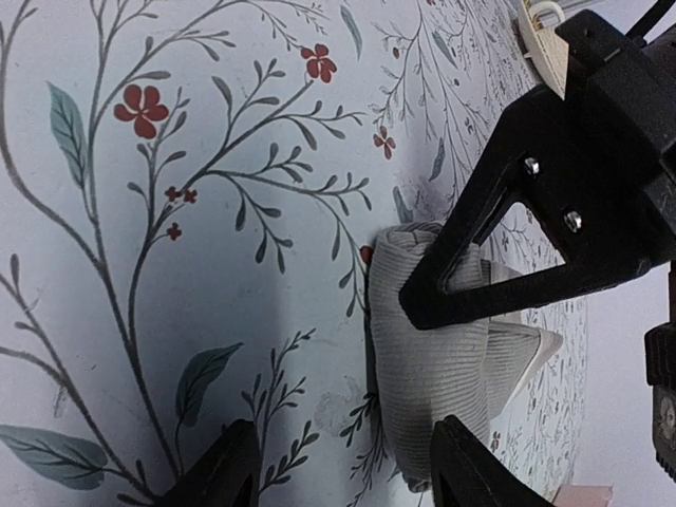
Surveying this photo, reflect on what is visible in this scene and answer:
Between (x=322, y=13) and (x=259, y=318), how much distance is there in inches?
5.21

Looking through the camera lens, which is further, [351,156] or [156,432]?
[351,156]

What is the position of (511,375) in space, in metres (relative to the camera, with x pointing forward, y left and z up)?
(0.133, -0.072, -0.052)

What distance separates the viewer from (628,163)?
0.072 m

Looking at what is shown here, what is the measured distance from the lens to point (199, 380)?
8.9 centimetres

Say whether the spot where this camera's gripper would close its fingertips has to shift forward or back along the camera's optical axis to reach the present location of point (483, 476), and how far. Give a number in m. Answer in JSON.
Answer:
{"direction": "back", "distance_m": 0.033}

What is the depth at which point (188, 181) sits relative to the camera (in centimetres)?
9.3

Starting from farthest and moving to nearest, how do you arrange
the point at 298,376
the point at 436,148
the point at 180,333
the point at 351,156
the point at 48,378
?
1. the point at 436,148
2. the point at 351,156
3. the point at 298,376
4. the point at 180,333
5. the point at 48,378

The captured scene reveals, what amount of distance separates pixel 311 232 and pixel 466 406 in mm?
81

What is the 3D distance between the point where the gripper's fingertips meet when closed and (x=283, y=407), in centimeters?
2.3

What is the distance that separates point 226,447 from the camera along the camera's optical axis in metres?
0.075

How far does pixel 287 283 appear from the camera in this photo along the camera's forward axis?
4.43 inches

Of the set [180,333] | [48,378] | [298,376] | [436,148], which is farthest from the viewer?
[436,148]

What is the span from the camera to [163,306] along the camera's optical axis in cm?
8.5

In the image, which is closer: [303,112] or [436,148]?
[303,112]

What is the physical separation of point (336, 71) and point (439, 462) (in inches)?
5.84

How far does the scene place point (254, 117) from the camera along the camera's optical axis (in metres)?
0.110

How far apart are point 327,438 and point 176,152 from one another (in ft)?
0.347

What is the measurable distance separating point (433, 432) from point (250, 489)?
0.186 ft

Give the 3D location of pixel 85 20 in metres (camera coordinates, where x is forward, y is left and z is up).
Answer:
(0.070, 0.073, 0.066)

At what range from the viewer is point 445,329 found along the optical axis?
0.115m

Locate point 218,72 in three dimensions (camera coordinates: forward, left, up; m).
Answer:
(0.101, 0.039, 0.057)

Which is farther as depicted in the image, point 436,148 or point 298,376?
point 436,148

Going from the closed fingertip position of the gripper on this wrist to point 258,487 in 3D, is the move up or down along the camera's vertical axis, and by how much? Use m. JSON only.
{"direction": "down", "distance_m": 0.021}

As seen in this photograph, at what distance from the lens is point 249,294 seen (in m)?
0.103

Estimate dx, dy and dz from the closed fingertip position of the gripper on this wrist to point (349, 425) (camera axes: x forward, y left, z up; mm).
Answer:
(30, -2, -13)

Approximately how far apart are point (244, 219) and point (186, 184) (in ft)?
0.068
